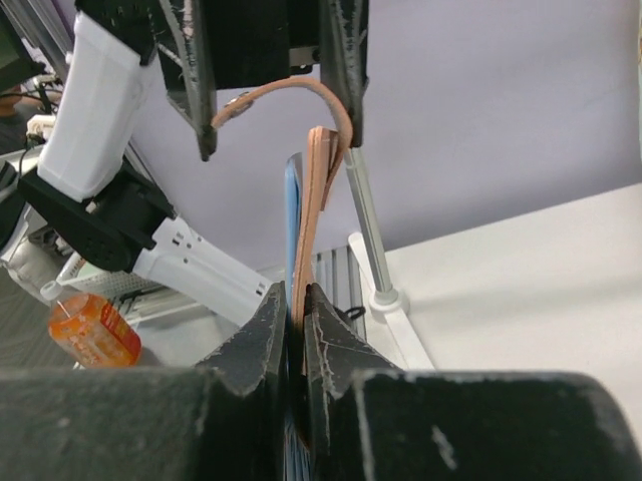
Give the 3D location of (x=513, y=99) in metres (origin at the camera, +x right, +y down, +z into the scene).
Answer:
(0.284, -0.209, 0.653)

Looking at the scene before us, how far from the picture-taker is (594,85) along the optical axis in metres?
0.640

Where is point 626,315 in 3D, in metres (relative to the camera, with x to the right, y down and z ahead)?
(0.368, 0.090, 0.536)

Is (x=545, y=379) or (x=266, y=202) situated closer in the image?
(x=545, y=379)

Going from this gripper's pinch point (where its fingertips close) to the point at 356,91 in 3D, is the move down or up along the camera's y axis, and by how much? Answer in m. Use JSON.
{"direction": "up", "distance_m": 0.070}

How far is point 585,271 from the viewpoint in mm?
605

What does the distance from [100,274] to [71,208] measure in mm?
551

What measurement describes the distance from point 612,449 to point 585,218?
2.473 ft

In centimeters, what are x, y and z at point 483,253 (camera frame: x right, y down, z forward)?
(25.5, 2.0, 69.7)

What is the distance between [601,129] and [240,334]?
0.758m

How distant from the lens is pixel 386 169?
72.7 centimetres

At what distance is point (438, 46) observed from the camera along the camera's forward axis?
61.1cm

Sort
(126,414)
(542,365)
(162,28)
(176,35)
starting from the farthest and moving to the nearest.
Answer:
(542,365), (162,28), (176,35), (126,414)

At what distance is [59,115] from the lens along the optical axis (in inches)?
13.63

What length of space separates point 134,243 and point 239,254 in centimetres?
42.3

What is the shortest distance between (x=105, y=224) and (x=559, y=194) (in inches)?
27.54

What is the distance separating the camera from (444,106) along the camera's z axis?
0.662 meters

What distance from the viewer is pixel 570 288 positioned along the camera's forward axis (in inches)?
23.32

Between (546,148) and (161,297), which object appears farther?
(161,297)

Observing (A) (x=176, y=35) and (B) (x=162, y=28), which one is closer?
(A) (x=176, y=35)

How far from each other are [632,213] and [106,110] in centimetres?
70.6

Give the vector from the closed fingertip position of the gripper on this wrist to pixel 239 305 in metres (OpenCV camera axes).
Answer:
(-0.081, 0.053, 0.320)

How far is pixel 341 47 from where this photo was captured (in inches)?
6.20

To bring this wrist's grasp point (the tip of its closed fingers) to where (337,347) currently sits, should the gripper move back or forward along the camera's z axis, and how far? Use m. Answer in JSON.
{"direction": "back", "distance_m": 0.060}

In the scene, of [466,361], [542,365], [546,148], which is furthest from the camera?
[546,148]

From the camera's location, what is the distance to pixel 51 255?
139.1 cm

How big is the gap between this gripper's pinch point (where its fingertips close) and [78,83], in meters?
0.283
